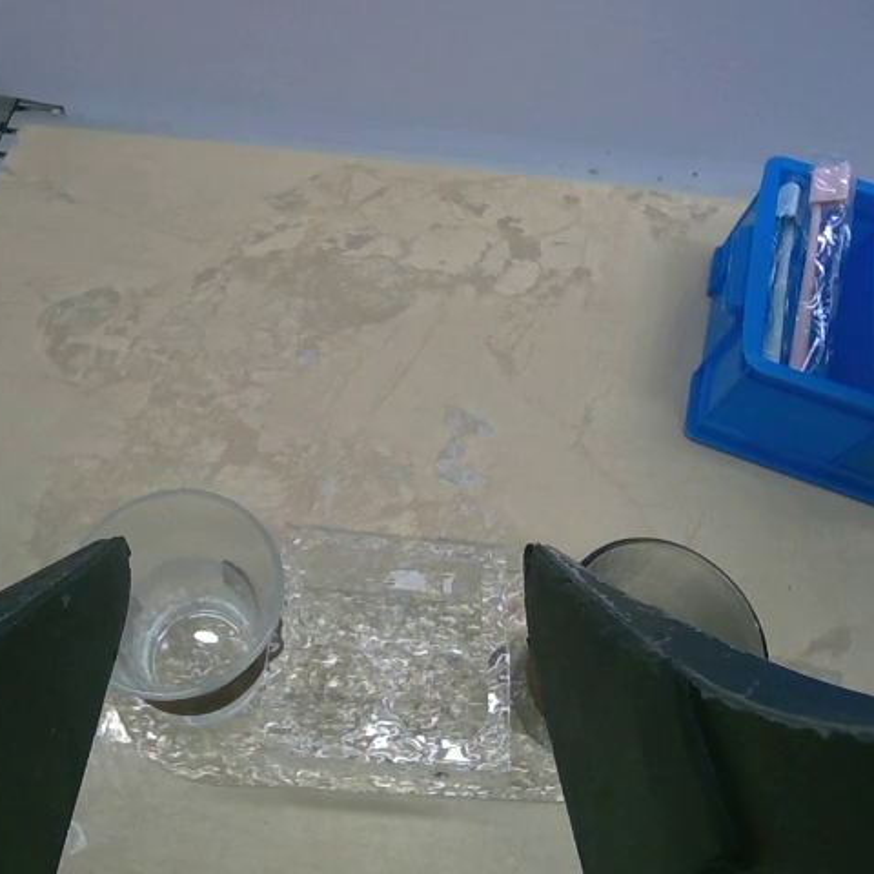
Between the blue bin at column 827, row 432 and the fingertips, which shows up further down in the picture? The fingertips
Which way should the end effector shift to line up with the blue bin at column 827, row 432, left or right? Right
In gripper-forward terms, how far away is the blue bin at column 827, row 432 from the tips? 19.5 centimetres
